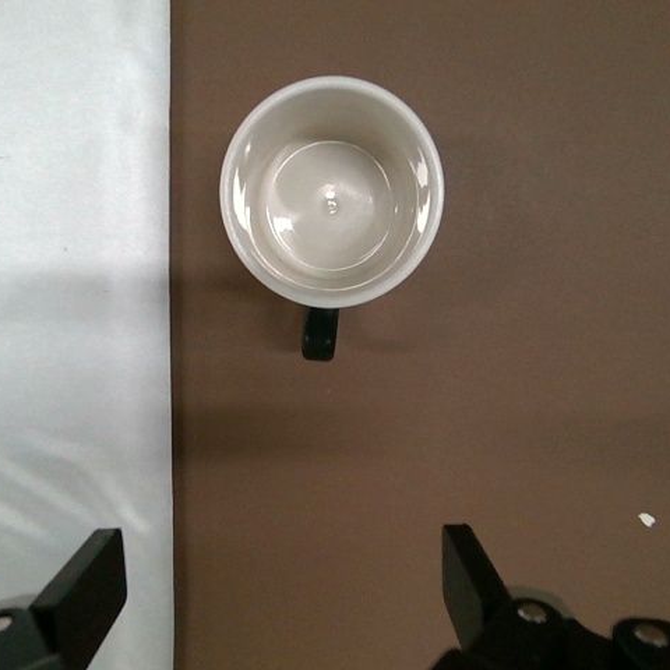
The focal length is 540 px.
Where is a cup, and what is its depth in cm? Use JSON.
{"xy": [334, 177], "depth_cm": 30.7}
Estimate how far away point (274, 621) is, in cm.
36.2
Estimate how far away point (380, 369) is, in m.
0.329
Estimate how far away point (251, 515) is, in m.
0.348
